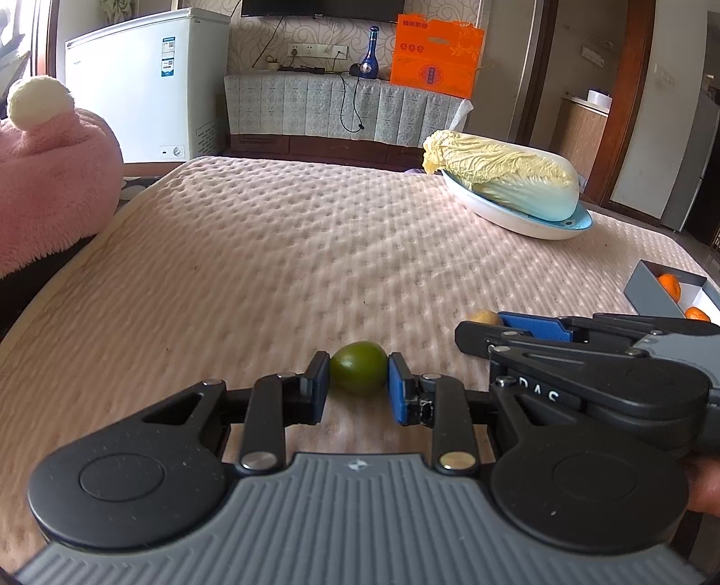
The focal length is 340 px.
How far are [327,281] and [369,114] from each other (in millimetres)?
1495

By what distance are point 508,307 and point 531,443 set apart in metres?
0.191

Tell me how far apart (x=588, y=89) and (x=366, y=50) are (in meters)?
2.682

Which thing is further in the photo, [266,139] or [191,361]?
[266,139]

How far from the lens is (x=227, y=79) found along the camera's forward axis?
4.449ft

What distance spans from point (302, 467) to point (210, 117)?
1.865m

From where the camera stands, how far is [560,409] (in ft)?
0.239

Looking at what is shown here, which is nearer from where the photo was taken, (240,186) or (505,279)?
(505,279)

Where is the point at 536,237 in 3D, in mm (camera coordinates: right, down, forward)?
(197, -50, 335)

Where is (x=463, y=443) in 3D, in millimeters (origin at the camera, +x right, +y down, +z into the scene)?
(23, 35, 65)

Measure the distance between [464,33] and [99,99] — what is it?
180.2 centimetres

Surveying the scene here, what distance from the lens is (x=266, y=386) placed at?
9.6 cm

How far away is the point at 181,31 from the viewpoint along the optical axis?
995mm

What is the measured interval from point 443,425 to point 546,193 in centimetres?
34.9

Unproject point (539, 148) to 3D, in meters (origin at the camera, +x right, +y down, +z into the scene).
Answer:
(1.941, -1.436, 3.022)

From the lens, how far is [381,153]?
1.602m

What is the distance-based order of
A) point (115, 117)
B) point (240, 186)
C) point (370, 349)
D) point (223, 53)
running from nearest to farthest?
point (370, 349) < point (240, 186) < point (115, 117) < point (223, 53)

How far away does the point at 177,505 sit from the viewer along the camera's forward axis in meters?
0.043

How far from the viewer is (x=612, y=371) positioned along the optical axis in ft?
0.274

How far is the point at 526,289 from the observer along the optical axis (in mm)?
255

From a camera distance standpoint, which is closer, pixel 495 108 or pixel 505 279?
pixel 505 279

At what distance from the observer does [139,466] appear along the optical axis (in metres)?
0.050

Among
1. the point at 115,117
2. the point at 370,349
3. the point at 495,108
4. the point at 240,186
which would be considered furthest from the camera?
the point at 495,108
